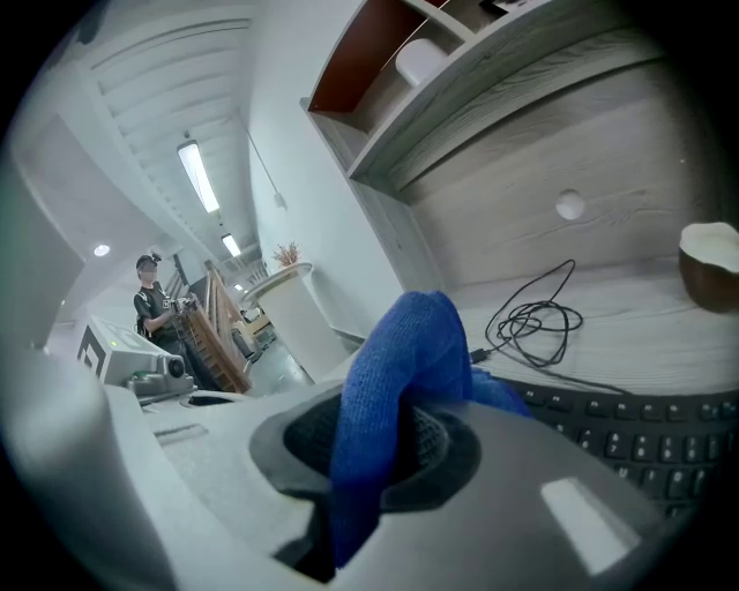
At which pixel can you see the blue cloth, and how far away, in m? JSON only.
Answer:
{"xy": [393, 391], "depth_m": 0.074}

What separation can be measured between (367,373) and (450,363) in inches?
2.17

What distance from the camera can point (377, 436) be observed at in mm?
68

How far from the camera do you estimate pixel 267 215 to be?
5.794 ft

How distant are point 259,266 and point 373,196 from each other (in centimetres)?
417.2

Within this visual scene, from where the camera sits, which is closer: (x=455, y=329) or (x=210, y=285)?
(x=455, y=329)

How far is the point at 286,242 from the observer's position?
1.652 metres

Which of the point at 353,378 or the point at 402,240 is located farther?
the point at 402,240

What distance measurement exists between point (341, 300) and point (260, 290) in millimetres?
596

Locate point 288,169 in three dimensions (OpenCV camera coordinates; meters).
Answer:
(-0.516, -0.782, 0.884)

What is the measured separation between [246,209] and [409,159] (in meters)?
3.641

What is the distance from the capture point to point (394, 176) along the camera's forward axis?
0.366 m

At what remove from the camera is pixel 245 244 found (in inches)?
132.13

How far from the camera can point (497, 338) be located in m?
0.198

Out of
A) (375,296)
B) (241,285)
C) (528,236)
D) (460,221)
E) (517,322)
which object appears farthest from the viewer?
(241,285)

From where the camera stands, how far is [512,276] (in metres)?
0.305

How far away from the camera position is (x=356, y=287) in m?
1.003

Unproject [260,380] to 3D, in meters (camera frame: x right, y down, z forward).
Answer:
(-1.479, 1.149, 1.961)
